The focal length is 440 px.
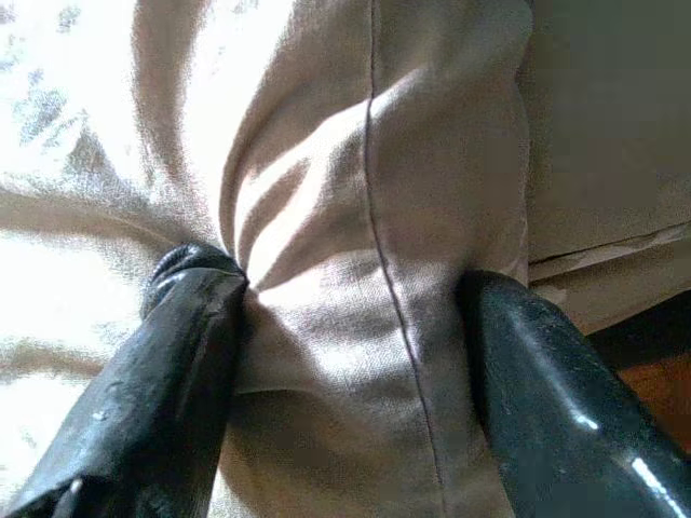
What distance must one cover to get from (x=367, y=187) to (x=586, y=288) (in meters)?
0.097

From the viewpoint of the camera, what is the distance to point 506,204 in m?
0.099

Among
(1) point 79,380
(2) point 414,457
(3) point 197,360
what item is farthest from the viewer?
(1) point 79,380

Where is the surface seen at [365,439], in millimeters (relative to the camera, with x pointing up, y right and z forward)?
(-37, 4, 85)

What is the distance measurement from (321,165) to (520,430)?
0.056m

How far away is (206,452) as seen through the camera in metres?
0.070

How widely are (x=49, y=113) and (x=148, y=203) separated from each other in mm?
32

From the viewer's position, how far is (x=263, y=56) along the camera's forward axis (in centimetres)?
7.8

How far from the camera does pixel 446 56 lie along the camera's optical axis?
0.081 m

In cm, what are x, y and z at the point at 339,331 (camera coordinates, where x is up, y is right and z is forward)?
(-1.5, -0.1, 8.1)

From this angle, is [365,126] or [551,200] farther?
[551,200]

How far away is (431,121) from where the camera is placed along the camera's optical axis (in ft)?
0.266

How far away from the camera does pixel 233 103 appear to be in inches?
3.24

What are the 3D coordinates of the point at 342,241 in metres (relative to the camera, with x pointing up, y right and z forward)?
(0.002, 0.000, 0.081)

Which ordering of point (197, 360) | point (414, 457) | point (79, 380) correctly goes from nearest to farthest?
point (197, 360) < point (414, 457) < point (79, 380)

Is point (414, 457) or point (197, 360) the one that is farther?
point (414, 457)

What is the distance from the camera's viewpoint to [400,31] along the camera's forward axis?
77 mm

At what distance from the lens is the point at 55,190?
0.099 meters

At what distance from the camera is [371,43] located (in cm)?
7.6

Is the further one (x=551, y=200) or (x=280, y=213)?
(x=551, y=200)

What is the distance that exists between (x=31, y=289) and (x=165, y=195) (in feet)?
0.161

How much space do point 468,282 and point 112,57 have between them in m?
0.087
